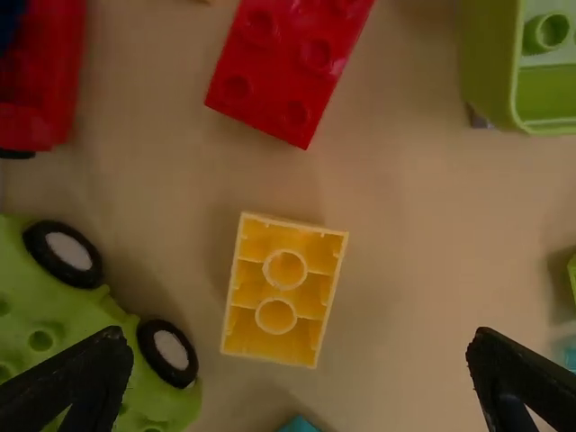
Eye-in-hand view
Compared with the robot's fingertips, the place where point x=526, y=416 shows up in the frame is lower.
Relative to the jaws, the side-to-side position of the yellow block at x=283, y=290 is 0.4 centimetres left.
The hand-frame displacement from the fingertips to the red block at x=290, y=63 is 0.2 centimetres left, 6.9 centimetres up and 3.4 centimetres forward.
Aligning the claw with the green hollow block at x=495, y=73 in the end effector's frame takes 5.0 centimetres right and 6.7 centimetres up.
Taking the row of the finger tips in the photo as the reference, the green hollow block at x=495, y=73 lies above it.
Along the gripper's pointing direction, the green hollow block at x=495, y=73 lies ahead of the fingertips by 2.6 centimetres.
